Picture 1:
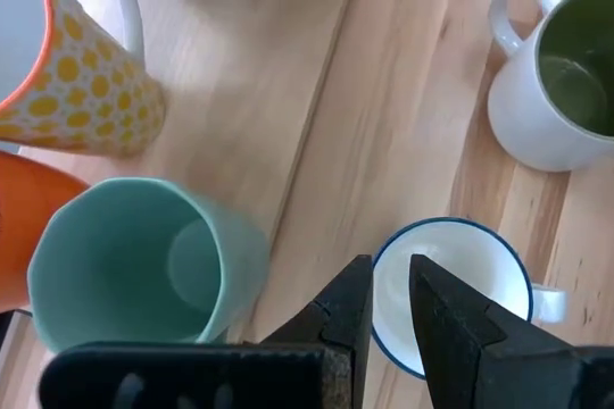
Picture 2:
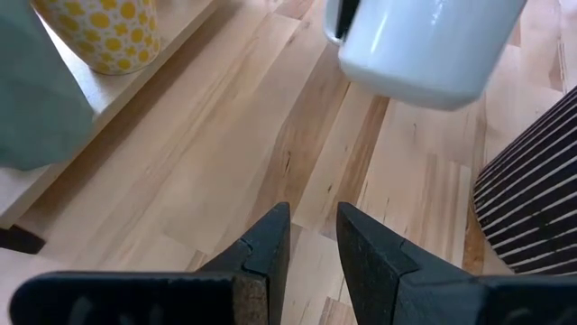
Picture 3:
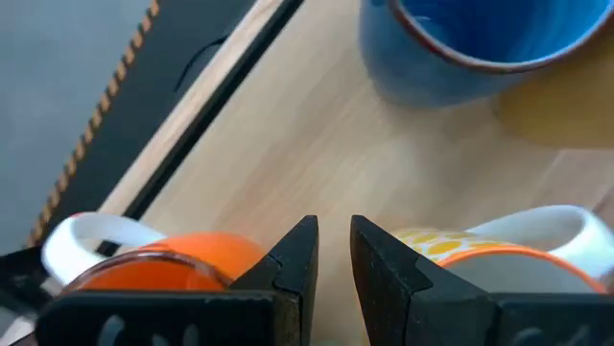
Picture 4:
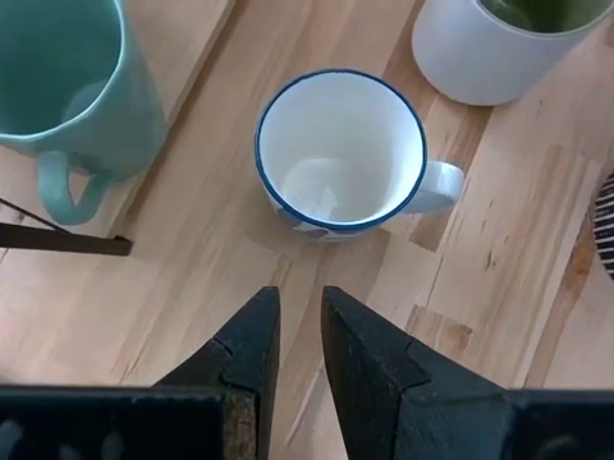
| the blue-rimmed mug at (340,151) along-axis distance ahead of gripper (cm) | 19 |
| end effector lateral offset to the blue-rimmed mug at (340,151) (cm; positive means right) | 4 |
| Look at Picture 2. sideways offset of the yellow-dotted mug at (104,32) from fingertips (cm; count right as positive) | -14 |
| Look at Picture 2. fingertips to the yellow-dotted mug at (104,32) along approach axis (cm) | 12 |
